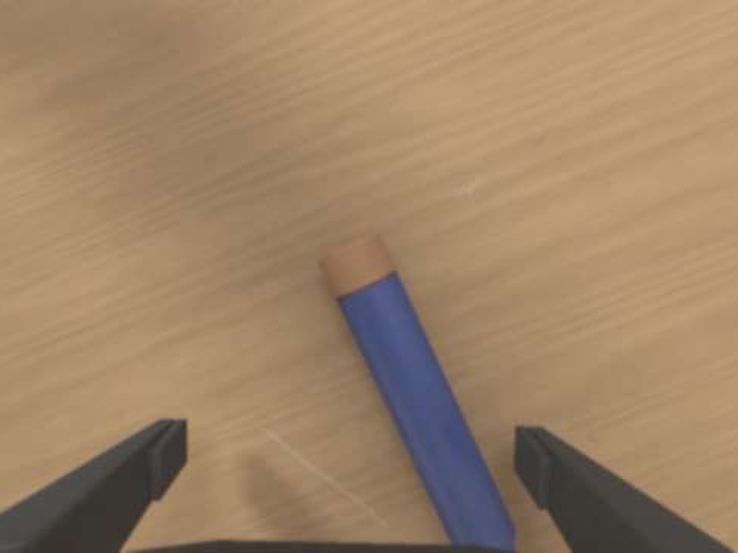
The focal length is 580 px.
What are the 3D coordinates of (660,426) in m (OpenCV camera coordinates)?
(0.080, 0.041, 0.161)

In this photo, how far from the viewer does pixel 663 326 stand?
15.9cm

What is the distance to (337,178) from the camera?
0.15 meters

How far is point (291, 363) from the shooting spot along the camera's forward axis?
6.15 inches

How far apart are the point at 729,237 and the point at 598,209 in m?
0.04

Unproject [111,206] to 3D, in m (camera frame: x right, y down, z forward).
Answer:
(-0.068, -0.018, 0.151)

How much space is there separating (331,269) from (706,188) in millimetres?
102

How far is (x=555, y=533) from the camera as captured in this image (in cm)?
16.3

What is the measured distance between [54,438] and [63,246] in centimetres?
5.2

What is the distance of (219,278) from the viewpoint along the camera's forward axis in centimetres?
15.4

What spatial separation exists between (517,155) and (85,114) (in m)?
0.11

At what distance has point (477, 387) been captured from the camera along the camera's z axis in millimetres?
159

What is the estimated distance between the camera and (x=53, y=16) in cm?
14.6

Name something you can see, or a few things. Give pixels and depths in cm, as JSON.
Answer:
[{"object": "marker", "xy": [417, 394], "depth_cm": 14.1}]

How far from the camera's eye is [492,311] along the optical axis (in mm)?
157
